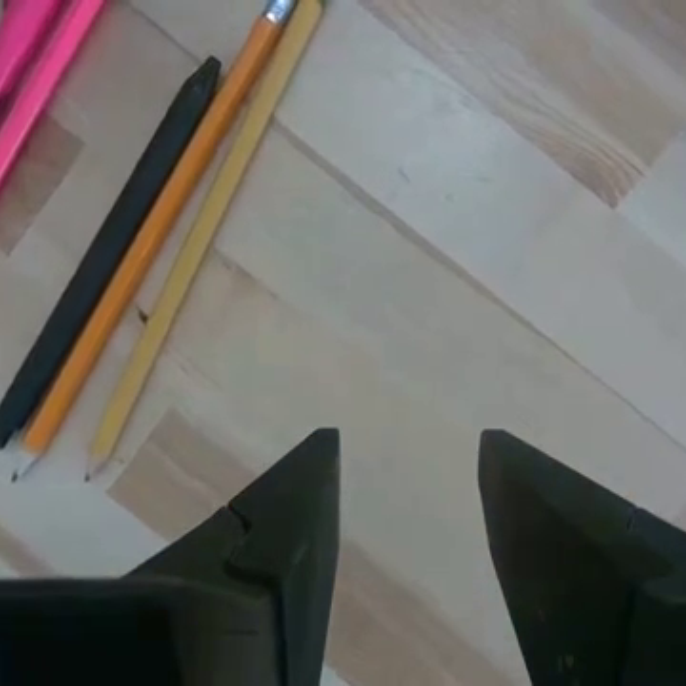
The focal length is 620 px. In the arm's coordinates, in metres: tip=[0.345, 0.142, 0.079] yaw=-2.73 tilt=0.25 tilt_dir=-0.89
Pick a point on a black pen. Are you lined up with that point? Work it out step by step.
Black pen: pixel (153, 170)
Spot straight below the gripper: (404, 371)
Offset right in the picture ≈ -0.081 m
Offset up in the picture ≈ 0.065 m
Picture right, in the arm's axes = (cos(yaw), sin(yaw)) = (cos(-2.73), sin(-2.73)) = (-0.916, -0.400)
Picture up, in the arm's axes = (-sin(yaw), cos(yaw)) = (0.400, -0.916)
Move = offset right × picture right + offset up × picture up = -0.081 × (-0.916, -0.400) + 0.065 × (0.400, -0.916) = (0.100, -0.027) m
Goal = tip + move = (0.345, 0.142) + (0.100, -0.027) = (0.445, 0.115) m
Distance to move = √(0.100² + (-0.027)²) = 0.104 m
Lined up (within 0.02 m)? 0.104 ≥ 0.02, so no
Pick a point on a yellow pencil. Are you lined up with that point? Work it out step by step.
Yellow pencil: pixel (225, 189)
Spot straight below the gripper: (404, 371)
Offset right in the picture ≈ -0.058 m
Offset up in the picture ≈ 0.058 m
Picture right, in the arm's axes = (cos(yaw), sin(yaw)) = (cos(-2.73), sin(-2.73)) = (-0.916, -0.400)
Picture up, in the arm's axes = (-sin(yaw), cos(yaw)) = (0.400, -0.916)
Move = offset right × picture right + offset up × picture up = -0.058 × (-0.916, -0.400) + 0.058 × (0.400, -0.916) = (0.076, -0.030) m
Goal = tip + move = (0.345, 0.142) + (0.076, -0.030) = (0.421, 0.112) m
Distance to move = √(0.076² + (-0.030)²) = 0.082 m
Lined up (within 0.02 m)? 0.082 ≥ 0.02, so no
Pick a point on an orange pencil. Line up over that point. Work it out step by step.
Orange pencil: pixel (267, 27)
Spot straight below the gripper: (404, 371)
Offset right in the picture ≈ -0.043 m
Offset up in the picture ≈ 0.108 m
Picture right, in the arm's axes = (cos(yaw), sin(yaw)) = (cos(-2.73), sin(-2.73)) = (-0.916, -0.400)
Picture up, in the arm's axes = (-sin(yaw), cos(yaw)) = (0.400, -0.916)
Move = offset right × picture right + offset up × picture up = -0.043 × (-0.916, -0.400) + 0.108 × (0.400, -0.916) = (0.083, -0.082) m
Goal = tip + move = (0.345, 0.142) + (0.083, -0.082) = (0.428, 0.060) m
Distance to move = √(0.083² + (-0.082)²) = 0.117 m
Lined up before the move (within 0.02 m)? 0.117 ≥ 0.02, so no
